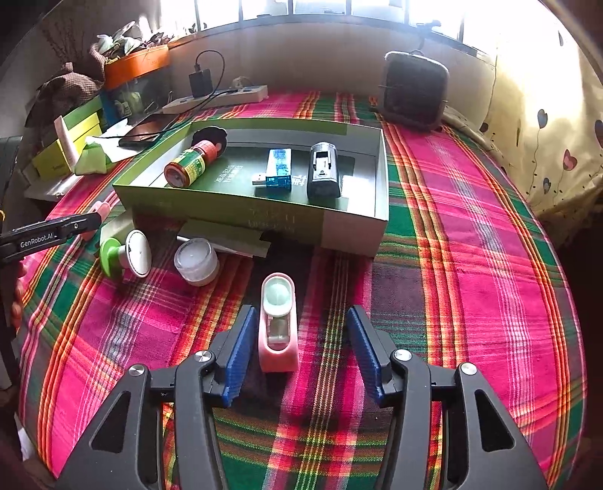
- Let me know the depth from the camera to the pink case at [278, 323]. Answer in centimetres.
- Looks like 10.4 centimetres.
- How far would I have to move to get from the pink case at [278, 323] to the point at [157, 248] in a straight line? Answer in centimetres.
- Roughly 12.3 centimetres.
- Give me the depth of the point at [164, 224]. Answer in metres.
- That's 0.176 metres.
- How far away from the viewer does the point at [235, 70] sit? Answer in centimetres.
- Looks like 46.5 centimetres.
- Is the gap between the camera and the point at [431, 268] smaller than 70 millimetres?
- No.
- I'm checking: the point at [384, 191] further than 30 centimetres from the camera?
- No.
